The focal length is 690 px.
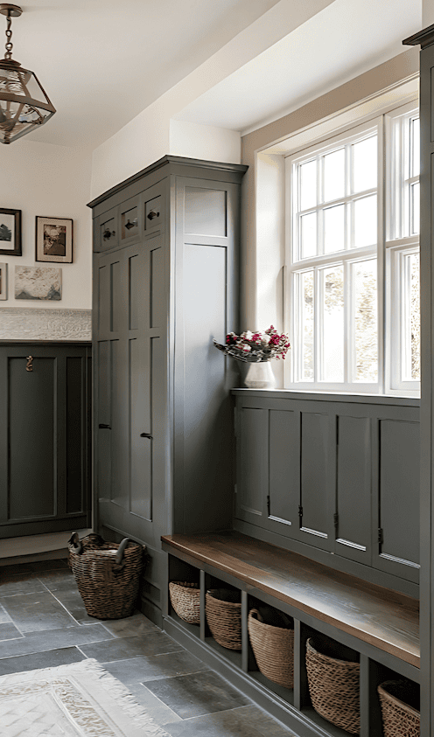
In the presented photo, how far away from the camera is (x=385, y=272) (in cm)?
311

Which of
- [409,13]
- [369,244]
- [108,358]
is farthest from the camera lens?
[108,358]

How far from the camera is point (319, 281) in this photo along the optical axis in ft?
12.0

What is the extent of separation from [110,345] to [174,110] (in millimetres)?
1608

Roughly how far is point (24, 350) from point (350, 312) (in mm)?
2643

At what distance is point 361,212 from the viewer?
334cm

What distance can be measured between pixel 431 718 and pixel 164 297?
251cm

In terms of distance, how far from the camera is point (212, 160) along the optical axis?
399 centimetres

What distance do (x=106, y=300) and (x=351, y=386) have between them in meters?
2.04

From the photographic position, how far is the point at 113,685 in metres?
3.10

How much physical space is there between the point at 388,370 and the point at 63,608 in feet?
8.11

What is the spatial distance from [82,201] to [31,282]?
0.75m

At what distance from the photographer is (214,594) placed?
3.36 m

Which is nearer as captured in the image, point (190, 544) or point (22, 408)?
point (190, 544)

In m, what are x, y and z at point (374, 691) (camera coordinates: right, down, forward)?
(0.53, 1.09, 2.32)

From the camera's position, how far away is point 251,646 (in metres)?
3.03

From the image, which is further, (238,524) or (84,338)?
(84,338)

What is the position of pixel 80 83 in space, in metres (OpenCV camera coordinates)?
(-0.77, -1.60, 3.86)

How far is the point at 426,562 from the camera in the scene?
6.98 ft

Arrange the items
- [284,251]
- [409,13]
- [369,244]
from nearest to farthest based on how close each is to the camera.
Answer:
[409,13] → [369,244] → [284,251]

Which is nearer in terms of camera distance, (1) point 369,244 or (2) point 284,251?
(1) point 369,244

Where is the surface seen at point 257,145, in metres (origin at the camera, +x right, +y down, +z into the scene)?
(0.23, -1.27, 3.91)

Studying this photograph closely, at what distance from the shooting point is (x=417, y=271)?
3.01m
